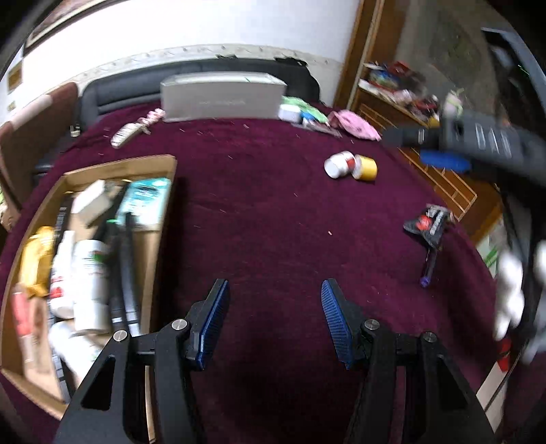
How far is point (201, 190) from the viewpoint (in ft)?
0.846

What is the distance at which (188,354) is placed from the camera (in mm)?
63

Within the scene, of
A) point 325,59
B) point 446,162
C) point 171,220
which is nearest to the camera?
point 446,162

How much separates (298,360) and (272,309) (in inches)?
1.96

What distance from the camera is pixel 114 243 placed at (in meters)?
0.160

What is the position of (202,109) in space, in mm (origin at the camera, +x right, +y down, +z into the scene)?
(-160, -276, 396)

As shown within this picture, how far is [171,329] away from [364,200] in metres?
0.307

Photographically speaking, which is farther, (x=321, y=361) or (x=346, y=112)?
(x=346, y=112)

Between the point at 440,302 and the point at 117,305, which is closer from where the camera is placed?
the point at 117,305

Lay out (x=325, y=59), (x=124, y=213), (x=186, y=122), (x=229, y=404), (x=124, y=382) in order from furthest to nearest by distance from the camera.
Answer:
1. (x=325, y=59)
2. (x=186, y=122)
3. (x=124, y=213)
4. (x=229, y=404)
5. (x=124, y=382)

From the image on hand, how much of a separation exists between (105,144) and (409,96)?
1.394m

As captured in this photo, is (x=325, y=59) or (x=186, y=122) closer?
(x=186, y=122)

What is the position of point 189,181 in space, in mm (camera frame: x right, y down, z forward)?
(-116, -68, 266)

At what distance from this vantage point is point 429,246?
0.795 feet

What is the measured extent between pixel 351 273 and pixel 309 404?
0.453 ft

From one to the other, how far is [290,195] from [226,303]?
0.197 meters

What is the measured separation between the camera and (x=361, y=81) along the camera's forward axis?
1.059 m

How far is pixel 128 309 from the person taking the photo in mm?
128

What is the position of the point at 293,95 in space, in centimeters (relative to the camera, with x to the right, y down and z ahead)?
(14.7, -98.3, 127.9)

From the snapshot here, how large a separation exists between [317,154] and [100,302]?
39.7 cm

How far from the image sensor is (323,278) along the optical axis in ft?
0.658

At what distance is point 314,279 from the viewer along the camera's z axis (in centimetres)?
19.9

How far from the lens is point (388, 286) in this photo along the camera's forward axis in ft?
0.668
